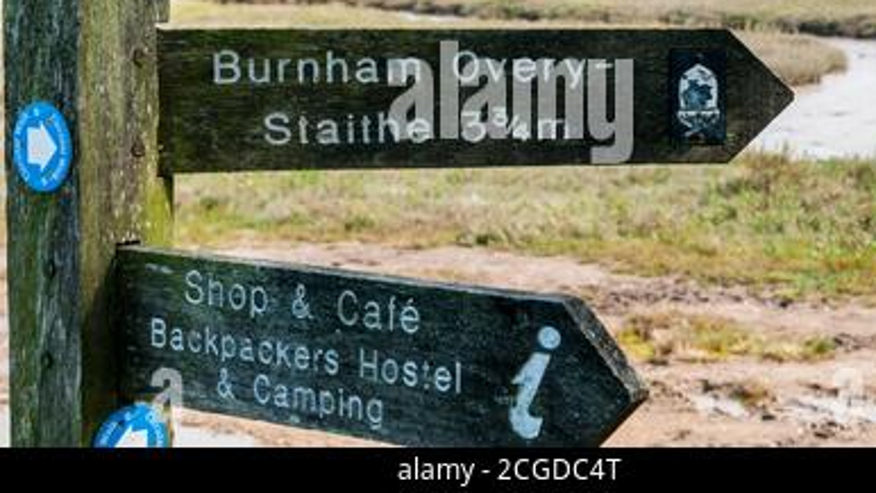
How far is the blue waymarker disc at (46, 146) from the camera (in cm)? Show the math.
Endpoints: (42, 101), (42, 192)
True size ~ 18.1 cm
Size in the image = 192 - 101 = 91 px
Focal length ~ 1600 px
Depth = focal length * true size / size in the image = 1600 * 18.1 / 91 = 318.2 cm
